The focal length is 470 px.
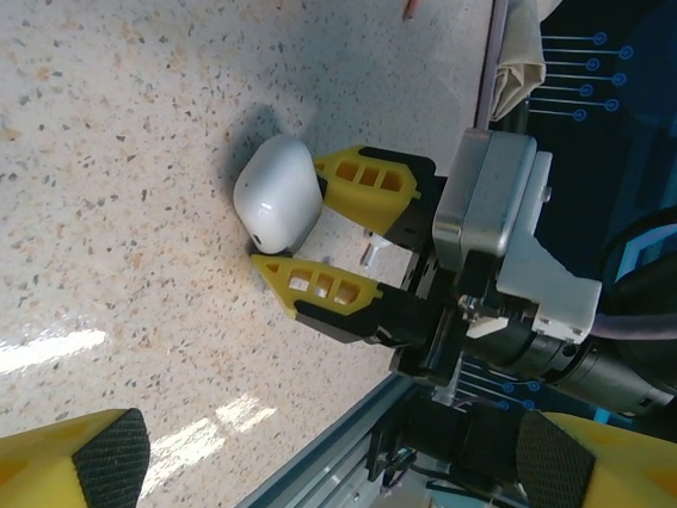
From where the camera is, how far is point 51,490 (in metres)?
0.06

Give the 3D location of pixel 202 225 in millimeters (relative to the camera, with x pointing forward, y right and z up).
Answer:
(195, -58, 12)

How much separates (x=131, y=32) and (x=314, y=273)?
4.60 inches

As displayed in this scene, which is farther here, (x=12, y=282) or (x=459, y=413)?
(x=459, y=413)

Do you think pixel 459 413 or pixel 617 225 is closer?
pixel 459 413

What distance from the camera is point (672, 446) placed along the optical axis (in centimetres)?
7.2

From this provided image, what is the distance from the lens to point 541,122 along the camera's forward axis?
0.75 metres

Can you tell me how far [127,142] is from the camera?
15.5 centimetres

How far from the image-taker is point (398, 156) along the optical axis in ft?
0.73

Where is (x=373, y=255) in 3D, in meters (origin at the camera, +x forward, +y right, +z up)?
(0.352, 0.026, -0.001)

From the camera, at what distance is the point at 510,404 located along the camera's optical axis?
2.660ft

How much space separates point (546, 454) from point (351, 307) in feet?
0.40

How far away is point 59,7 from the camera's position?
0.417 feet

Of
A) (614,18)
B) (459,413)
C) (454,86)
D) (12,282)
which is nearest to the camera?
(12,282)

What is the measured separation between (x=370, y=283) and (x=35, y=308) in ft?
0.41

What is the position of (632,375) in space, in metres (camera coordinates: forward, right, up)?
(0.213, 0.134, -0.055)

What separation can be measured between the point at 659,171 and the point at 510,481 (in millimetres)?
506

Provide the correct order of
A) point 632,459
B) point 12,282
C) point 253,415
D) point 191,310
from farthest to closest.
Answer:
point 253,415, point 191,310, point 12,282, point 632,459

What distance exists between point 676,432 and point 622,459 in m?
0.20

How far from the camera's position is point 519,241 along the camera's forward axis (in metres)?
0.15

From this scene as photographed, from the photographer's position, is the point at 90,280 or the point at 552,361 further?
the point at 552,361

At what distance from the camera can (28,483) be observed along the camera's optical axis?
6.0 centimetres
